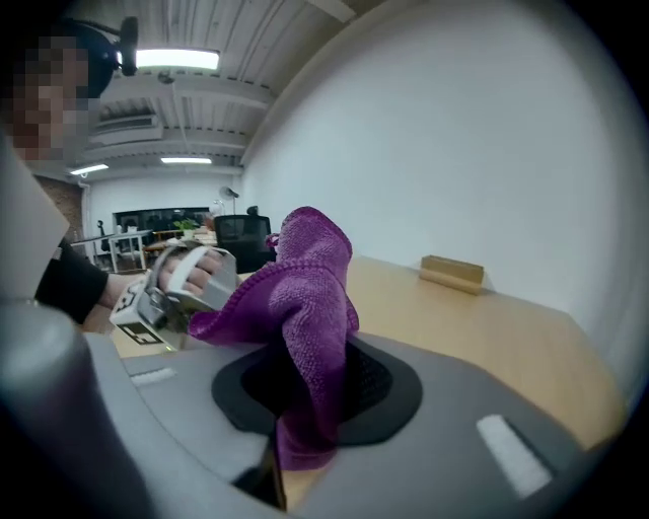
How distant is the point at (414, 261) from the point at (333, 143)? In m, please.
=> Close to 0.951 meters.
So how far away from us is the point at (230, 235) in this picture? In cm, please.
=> 108.7 centimeters, roughly.
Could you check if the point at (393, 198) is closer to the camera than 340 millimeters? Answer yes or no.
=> No
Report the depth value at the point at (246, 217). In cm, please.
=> About 118.0 centimeters.
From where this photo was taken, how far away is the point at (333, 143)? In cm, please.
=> Somewhere near 96.4 centimeters.
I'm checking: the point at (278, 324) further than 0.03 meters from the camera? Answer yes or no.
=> Yes
